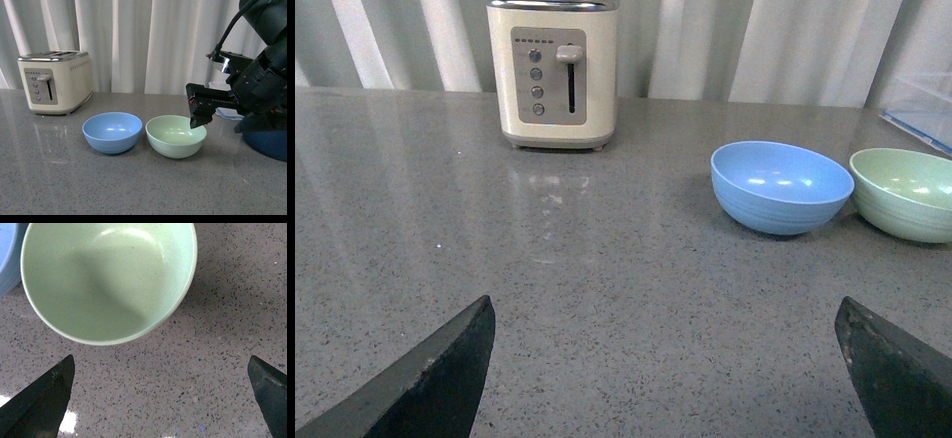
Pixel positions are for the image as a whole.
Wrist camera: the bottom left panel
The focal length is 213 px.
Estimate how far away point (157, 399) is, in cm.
19.0
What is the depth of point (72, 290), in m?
0.20
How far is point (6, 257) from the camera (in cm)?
16.4
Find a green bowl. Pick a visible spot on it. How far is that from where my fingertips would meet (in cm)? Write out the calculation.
Where the fingertips would meet: at (155, 360), depth ≈ 10.0 cm
Green bowl: at (107, 262), depth ≈ 20.9 cm
Ahead = object depth − fingertip depth = 20.9 − 10.0 = 10.9 cm
Right of the fingertips ≈ -3.9 cm
Down from the fingertips ≈ -7.2 cm
Straight-line distance = √(ahead² + right² + down²) = √(10.9² + (-3.9)² + (-7.2)²) = 13.6 cm
